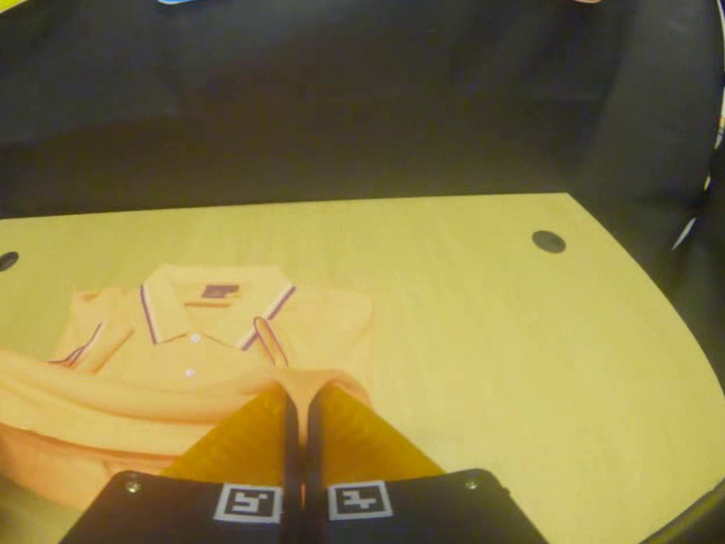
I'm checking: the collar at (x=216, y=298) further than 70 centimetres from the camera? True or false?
False
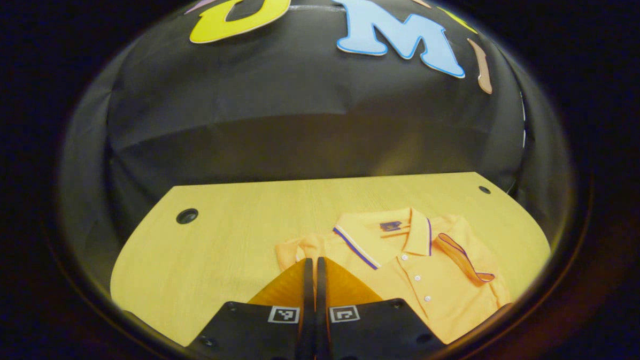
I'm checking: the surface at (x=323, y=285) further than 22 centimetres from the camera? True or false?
False
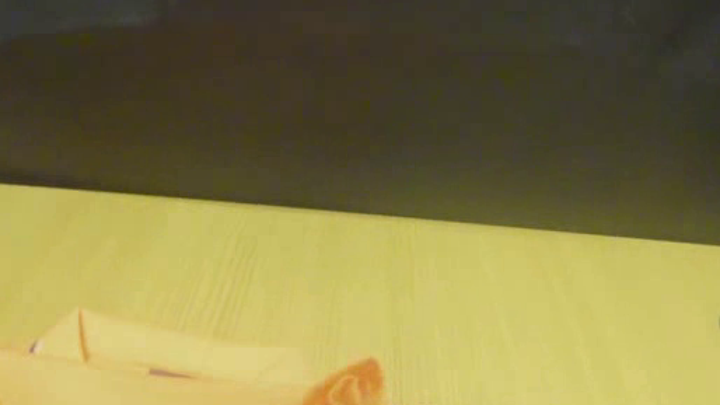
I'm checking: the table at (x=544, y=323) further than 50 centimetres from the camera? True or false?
False
